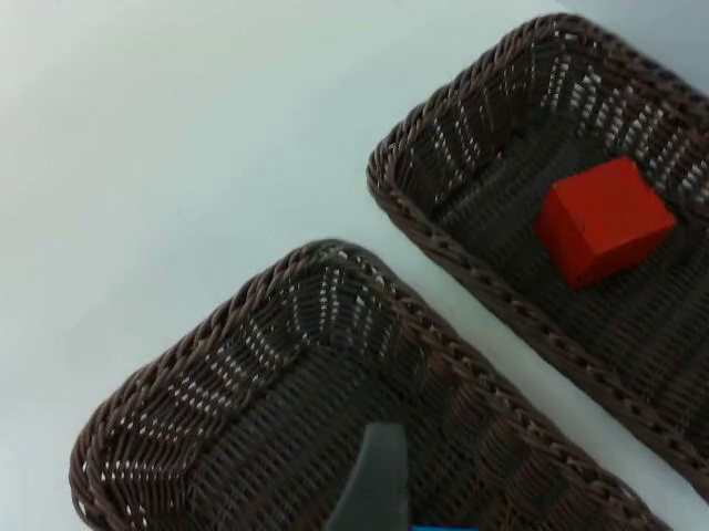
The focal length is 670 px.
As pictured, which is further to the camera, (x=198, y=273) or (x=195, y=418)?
(x=198, y=273)

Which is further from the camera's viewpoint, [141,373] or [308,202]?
[308,202]

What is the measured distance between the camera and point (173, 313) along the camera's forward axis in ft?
1.387

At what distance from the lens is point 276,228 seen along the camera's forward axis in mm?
448

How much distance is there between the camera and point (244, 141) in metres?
0.476

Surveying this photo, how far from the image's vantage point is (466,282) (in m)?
0.356

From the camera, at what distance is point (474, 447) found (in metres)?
0.365

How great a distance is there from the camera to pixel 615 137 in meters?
0.444

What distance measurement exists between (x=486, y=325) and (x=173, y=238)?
21.0 centimetres

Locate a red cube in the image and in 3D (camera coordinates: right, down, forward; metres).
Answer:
(605, 219), at (0.138, -0.036, 0.371)

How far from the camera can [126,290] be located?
1.408 feet

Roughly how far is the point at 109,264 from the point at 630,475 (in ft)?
1.113

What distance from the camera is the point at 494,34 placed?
20.31 inches

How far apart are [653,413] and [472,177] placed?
7.36 inches

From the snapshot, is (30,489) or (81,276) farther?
(81,276)

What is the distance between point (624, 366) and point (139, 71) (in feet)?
1.279

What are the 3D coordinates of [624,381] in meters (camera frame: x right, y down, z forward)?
(0.155, 0.055, 0.388)

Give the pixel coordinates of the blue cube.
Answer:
[443, 530]

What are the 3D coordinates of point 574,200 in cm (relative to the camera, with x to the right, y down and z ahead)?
(12.2, -4.7, 37.6)
